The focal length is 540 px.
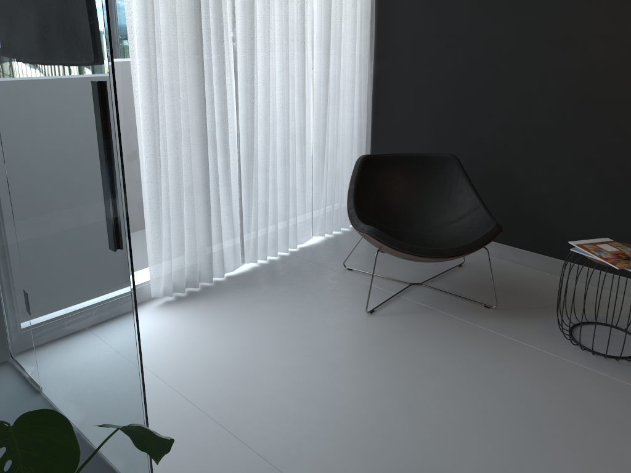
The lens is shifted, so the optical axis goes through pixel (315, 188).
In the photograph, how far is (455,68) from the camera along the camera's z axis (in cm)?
341

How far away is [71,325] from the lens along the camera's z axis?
133 cm

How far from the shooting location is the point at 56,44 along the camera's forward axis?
3.86ft

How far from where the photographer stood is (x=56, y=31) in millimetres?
1171

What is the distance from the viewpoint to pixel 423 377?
2267 mm

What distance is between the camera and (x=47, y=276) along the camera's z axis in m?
1.26

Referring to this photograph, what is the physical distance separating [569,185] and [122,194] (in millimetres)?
2569

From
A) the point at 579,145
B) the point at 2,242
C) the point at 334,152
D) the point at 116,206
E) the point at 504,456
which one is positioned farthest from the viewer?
the point at 334,152

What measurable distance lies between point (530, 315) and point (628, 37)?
1484 mm

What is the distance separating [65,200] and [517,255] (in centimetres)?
282

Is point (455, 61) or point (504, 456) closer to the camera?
point (504, 456)

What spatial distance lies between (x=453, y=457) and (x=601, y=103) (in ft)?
6.57

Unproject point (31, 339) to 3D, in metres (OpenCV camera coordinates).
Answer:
(-0.66, 0.35, 1.26)

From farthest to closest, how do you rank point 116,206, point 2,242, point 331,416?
point 331,416
point 116,206
point 2,242

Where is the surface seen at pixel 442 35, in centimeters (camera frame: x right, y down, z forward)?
(80, -96, 342)

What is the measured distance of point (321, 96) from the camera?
3.47 metres

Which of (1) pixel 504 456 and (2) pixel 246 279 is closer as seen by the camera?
(1) pixel 504 456

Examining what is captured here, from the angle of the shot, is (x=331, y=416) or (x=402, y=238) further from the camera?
(x=402, y=238)

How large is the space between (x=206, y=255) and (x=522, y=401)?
5.72 ft

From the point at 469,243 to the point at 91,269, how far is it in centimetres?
186

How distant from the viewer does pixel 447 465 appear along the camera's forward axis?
1809mm

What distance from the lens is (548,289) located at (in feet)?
9.99

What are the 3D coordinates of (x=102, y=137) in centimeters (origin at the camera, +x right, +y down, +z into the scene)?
(-51, -12, 129)
